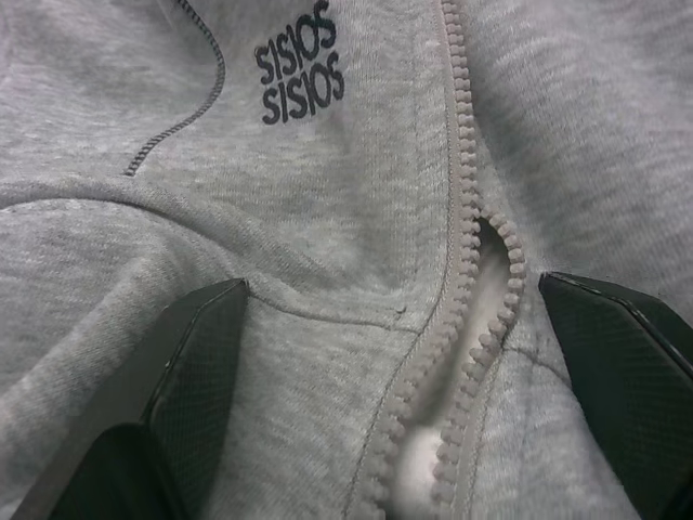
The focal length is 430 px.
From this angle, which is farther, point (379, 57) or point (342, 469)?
point (379, 57)

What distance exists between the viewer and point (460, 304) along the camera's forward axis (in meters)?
0.093

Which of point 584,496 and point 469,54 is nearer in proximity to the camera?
point 584,496

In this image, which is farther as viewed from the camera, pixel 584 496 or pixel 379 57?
pixel 379 57

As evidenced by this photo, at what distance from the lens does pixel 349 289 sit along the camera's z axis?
0.107 meters

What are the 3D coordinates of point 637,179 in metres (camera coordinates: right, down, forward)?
(0.061, -0.017, 0.089)

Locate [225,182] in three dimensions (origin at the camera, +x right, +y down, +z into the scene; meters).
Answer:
(-0.034, -0.022, 0.121)

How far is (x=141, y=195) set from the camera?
4.30 inches

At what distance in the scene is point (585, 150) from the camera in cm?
9.7

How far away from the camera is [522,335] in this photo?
0.312ft

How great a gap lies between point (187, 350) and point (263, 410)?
0.028 metres

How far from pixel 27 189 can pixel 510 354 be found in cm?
12.2

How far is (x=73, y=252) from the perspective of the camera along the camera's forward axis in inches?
3.59

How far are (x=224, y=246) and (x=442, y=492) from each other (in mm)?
76

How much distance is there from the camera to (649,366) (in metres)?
0.071

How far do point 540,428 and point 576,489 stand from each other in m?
0.012

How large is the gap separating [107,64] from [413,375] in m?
0.126

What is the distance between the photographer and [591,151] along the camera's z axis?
0.096 metres

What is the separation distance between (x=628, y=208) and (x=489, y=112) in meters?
0.041

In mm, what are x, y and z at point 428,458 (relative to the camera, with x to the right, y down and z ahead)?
(15, 37, 79)

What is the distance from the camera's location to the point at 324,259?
112mm
